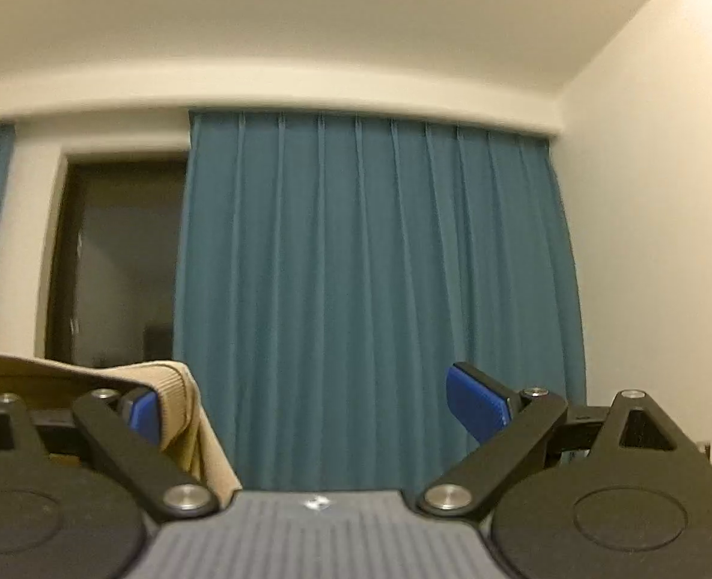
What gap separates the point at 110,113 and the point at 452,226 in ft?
5.255

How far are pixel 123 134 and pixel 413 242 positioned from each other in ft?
4.589

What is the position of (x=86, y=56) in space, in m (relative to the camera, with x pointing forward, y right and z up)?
(1.468, -1.138, 0.991)

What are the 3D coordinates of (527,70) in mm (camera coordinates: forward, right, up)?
(1827, 830, 1018)

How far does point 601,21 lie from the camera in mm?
1471

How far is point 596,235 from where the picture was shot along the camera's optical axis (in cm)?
181.9

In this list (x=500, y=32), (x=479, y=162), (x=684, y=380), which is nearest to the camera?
(x=684, y=380)

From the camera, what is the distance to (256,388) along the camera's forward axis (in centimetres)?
161.9

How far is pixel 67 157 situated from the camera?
1724mm

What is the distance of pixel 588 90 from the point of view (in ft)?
5.793

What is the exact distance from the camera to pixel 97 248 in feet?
5.853

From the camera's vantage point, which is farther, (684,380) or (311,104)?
(311,104)

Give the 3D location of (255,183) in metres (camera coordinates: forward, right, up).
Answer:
(1.767, -0.411, 0.433)

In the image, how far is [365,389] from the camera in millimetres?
1699

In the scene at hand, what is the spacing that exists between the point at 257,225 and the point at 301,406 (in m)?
0.726

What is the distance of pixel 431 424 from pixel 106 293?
149.4 cm

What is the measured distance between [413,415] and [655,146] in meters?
1.457

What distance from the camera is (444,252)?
186.2 cm

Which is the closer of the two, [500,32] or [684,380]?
[684,380]

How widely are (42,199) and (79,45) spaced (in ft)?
2.350

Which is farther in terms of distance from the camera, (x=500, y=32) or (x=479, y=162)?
(x=479, y=162)

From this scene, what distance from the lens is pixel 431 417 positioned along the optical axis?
172.1 centimetres

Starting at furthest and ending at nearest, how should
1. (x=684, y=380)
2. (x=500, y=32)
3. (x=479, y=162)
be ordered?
(x=479, y=162) > (x=500, y=32) > (x=684, y=380)
